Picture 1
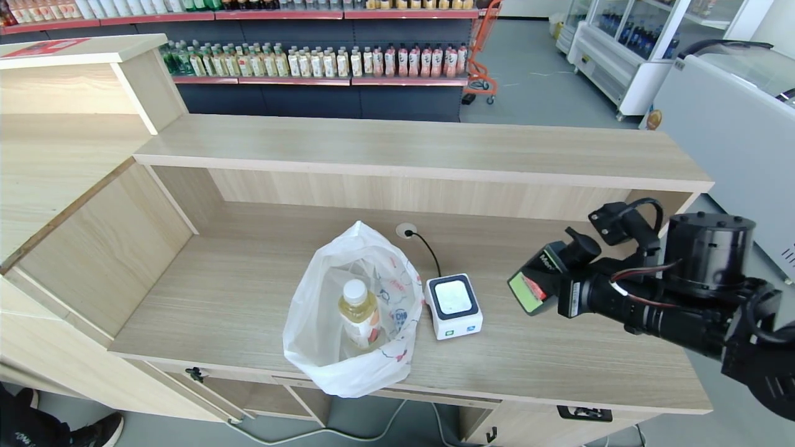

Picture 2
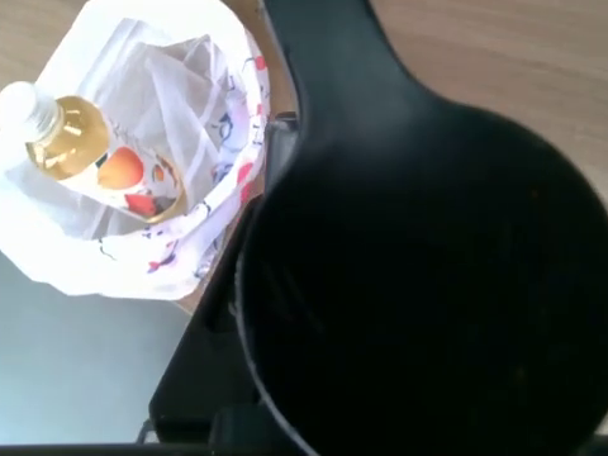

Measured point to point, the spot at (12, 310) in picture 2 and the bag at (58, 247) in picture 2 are 125 cm apart.
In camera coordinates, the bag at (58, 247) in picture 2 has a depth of 35 cm.
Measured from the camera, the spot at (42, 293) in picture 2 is 132 cm away.
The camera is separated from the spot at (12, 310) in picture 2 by 132 cm.
